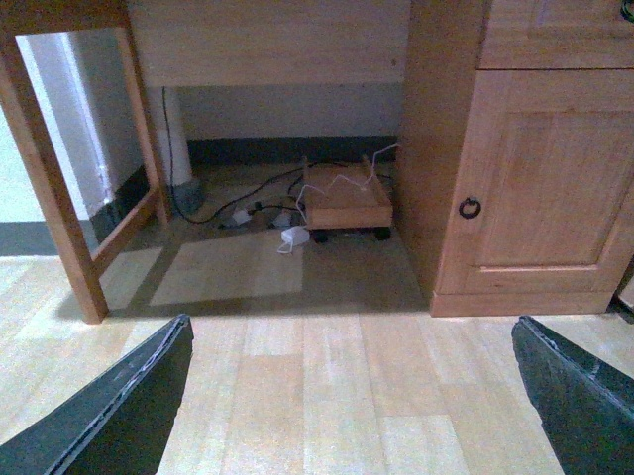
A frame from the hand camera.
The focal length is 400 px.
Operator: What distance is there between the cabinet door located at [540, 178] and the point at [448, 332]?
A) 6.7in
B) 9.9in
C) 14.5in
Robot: C
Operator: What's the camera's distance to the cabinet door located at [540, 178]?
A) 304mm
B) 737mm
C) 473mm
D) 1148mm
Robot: B
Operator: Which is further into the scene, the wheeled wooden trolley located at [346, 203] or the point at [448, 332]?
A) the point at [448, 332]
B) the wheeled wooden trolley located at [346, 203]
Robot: B
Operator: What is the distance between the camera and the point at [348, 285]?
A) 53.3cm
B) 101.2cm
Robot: B
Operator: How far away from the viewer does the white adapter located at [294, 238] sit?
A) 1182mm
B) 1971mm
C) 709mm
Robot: A
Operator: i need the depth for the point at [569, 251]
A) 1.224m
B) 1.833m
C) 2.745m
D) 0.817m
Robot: D
